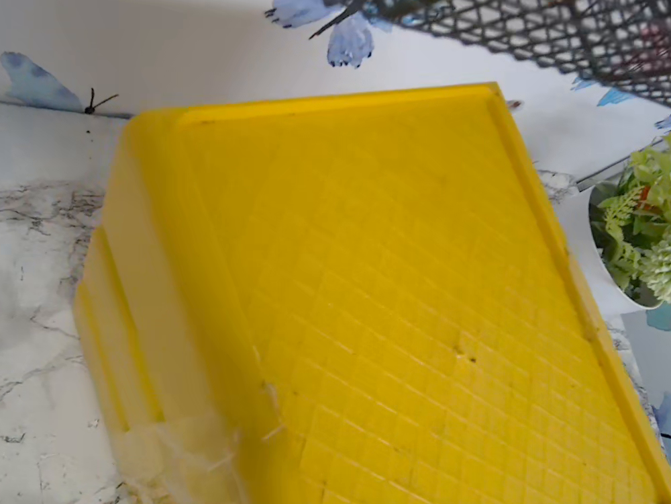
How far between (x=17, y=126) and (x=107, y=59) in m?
0.086

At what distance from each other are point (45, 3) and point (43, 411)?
0.243 metres

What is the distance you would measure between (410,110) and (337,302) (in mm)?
91

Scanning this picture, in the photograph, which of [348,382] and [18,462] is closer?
[348,382]

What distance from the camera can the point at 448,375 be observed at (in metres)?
0.165

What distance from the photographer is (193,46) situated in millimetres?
326

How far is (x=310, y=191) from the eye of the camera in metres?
0.155

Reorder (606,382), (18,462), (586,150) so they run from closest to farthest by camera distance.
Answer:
(606,382)
(18,462)
(586,150)

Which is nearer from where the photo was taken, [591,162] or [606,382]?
[606,382]

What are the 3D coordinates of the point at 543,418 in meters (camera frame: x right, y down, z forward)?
(0.077, 0.060, 0.186)

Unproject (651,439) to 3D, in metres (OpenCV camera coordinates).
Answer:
(0.131, 0.076, 0.215)

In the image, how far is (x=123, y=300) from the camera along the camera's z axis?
170 mm

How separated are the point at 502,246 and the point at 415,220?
0.048 meters

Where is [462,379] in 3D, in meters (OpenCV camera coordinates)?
(0.043, 0.043, 0.168)

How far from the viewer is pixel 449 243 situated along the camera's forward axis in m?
0.187

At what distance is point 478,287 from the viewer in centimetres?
18.9

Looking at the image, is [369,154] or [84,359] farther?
[84,359]

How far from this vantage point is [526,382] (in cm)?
18.7

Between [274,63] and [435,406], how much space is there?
0.288 m

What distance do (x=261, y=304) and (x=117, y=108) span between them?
304 mm

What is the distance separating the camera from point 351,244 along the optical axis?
0.518 feet

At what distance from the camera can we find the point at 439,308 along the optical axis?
0.567 feet

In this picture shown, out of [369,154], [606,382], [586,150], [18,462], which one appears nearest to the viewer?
[369,154]
